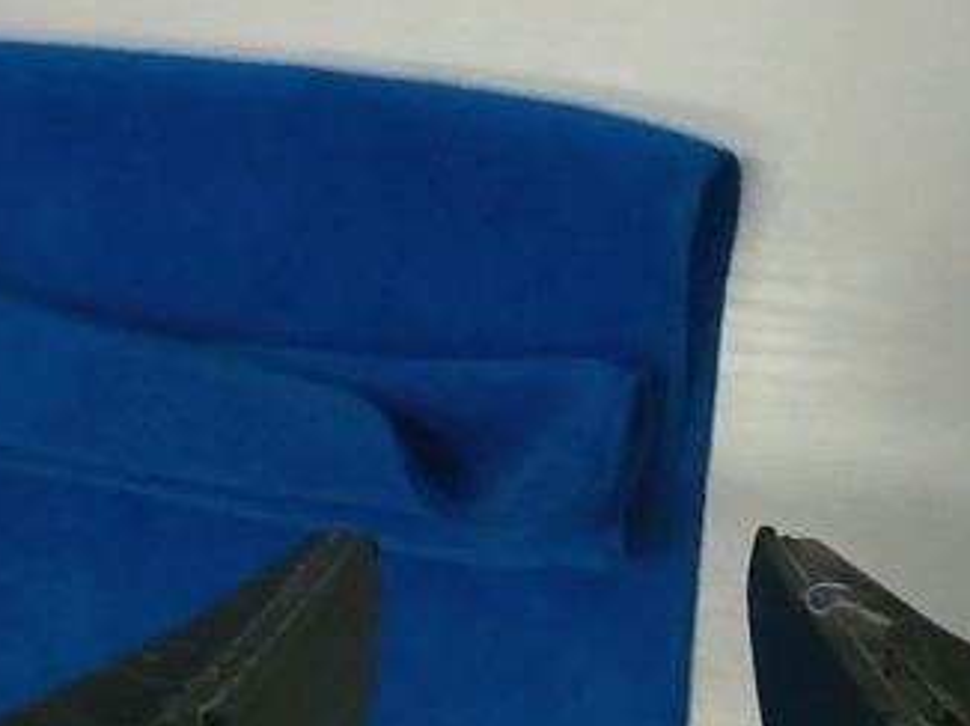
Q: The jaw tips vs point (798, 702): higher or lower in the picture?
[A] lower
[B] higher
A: B
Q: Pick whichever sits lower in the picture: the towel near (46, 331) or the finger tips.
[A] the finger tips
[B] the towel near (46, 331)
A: A
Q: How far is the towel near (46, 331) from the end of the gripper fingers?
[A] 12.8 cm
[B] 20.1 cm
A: B
